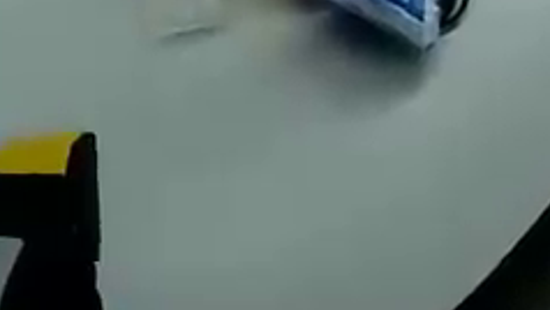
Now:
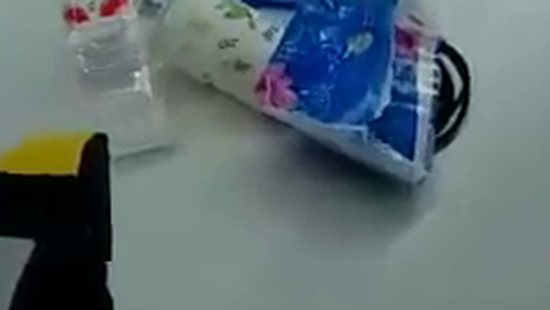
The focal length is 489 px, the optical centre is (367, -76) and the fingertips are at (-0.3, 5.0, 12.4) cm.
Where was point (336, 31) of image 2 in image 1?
out of view
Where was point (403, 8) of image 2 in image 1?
out of view
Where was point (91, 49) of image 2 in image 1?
out of view
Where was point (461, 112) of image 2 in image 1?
out of view
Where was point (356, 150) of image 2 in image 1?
[373, 11]
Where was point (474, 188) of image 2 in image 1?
[477, 65]
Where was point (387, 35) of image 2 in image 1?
out of view
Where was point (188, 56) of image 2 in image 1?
out of view
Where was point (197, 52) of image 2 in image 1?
out of view
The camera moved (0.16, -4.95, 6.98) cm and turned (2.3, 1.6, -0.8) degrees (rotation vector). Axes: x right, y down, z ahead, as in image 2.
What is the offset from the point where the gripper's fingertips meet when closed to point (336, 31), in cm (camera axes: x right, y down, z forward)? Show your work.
Same point in image 1: out of view, so can't triangulate
Estimated depth ≈ 31.2 cm
Right of the camera = (x − centre x) × depth ÷ focal length = (336 − 367) × 31.2 ÷ 489 = -2.0 cm
Down from the camera = (y − centre y) × depth ÷ focal length = (31 − (-76)) × 31.2 ÷ 489 = 6.8 cm
Offset = (right, down, depth) − fingertips = (-2.0, 6.8, 31.2) − (-0.3, 5.0, 12.4) = (-1.7, 1.8, 18.8) cm
Between the fingers? no
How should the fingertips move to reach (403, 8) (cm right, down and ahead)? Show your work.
Same point in image 1: out of view, so can't triangulate
Estimated depth ≈ 35.2 cm
Right of the camera = (x − centre x) × depth ÷ focal length = (403 − 367) × 35.2 ÷ 489 = 2.6 cm
Down from the camera = (y − centre y) × depth ÷ focal length = (8 − (-76)) × 35.2 ÷ 489 = 6.0 cm
Offset = (right, down, depth) − fingertips = (2.6, 6.0, 35.2) − (-0.3, 5.0, 12.4) = (2.9, 1.0, 22.8) cm
Between the fingers? no
